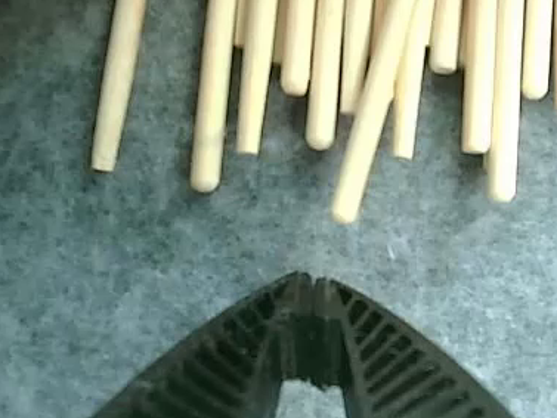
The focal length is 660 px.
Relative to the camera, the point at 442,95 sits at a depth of 138 millimetres.
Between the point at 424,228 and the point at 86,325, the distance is 71 millimetres.
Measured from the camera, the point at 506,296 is 136 millimetres away.
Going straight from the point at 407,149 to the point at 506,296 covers 38 millimetres.
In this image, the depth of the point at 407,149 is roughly 132 millimetres.
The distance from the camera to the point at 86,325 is 139 millimetres.
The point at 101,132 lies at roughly 137 millimetres from the camera.
